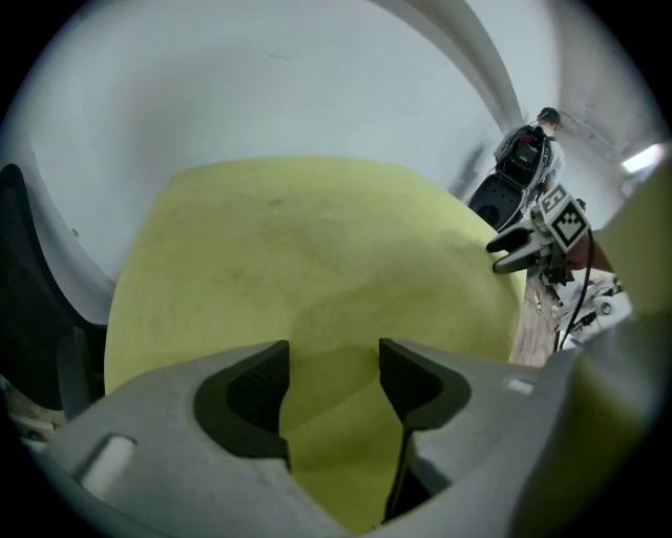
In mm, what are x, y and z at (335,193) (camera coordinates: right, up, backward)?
(-1, 125, -258)

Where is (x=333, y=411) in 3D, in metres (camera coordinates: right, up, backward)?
(-0.001, -0.088, -0.076)

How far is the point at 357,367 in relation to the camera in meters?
0.098

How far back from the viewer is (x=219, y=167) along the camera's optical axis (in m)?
0.289

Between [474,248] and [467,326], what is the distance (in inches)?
7.41

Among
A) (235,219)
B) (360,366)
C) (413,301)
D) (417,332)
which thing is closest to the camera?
(360,366)

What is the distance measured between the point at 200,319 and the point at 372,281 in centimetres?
15.0

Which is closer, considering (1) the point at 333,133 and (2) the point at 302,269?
(2) the point at 302,269

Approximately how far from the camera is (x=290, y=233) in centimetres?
17.3

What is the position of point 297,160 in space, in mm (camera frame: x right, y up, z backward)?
(-101, 283, -369)

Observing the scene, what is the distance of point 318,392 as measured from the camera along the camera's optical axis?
0.083m

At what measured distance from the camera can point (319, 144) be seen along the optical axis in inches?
18.11

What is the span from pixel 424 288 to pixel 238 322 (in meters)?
0.175

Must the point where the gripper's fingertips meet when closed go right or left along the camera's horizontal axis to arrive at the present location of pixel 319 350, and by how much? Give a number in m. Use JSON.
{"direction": "left", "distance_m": 0.019}

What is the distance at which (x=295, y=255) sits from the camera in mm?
153

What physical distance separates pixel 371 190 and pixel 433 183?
1.237 feet

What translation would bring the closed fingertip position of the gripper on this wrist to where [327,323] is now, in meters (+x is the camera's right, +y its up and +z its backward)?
(-0.015, 0.011, -0.005)

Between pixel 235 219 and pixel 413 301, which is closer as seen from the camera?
pixel 413 301

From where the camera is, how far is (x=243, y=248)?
0.480 feet

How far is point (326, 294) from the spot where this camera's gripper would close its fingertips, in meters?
0.040

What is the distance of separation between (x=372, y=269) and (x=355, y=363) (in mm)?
91

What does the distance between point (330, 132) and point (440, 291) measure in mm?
572

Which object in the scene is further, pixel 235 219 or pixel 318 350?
pixel 235 219

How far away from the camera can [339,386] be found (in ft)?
0.287

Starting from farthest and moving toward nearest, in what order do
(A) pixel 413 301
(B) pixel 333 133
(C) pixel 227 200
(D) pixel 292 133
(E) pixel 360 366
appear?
(B) pixel 333 133
(D) pixel 292 133
(C) pixel 227 200
(A) pixel 413 301
(E) pixel 360 366

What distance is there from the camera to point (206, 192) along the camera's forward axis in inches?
8.18

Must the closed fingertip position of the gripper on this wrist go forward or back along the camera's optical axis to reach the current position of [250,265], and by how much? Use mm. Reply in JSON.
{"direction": "forward", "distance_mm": 25}
